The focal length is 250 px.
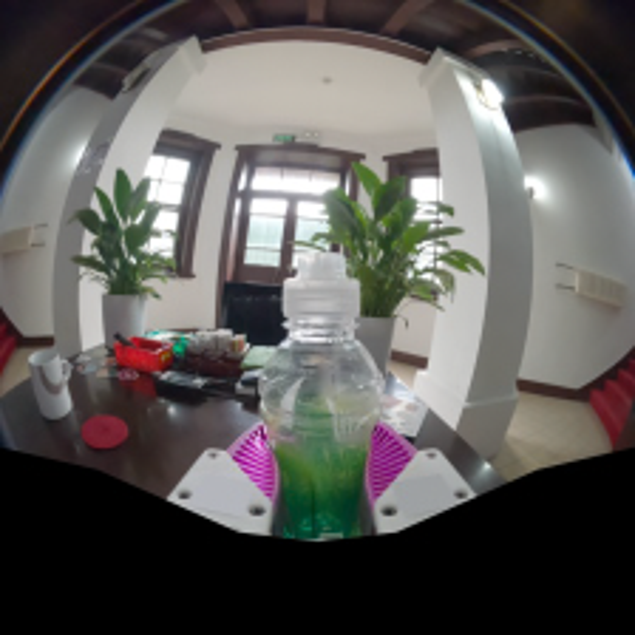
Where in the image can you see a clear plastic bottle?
(321, 398)

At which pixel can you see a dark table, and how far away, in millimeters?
[157,420], 295 millimeters

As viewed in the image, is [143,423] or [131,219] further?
[131,219]

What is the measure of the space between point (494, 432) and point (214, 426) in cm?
147.5

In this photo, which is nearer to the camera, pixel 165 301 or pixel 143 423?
pixel 143 423

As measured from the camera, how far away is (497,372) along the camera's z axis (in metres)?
1.007

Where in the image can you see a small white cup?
(52, 392)

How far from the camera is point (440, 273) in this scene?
57.2 centimetres

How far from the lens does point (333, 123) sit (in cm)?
268.0

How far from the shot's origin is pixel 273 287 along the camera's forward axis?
1.174 meters

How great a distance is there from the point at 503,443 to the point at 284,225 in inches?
145.01

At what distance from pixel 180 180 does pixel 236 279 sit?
6.111ft

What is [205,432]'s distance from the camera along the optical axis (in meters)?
0.306

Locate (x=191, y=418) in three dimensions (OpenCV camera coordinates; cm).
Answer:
(-20.3, 16.2, 33.1)

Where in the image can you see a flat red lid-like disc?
(106, 432)

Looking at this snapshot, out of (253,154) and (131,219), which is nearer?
(131,219)

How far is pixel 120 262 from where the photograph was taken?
50.4 centimetres

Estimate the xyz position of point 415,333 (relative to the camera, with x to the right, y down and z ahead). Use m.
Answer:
(1.314, 0.233, 3.211)

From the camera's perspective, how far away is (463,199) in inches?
41.87

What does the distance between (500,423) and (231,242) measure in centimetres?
357.4

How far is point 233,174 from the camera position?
2985 mm
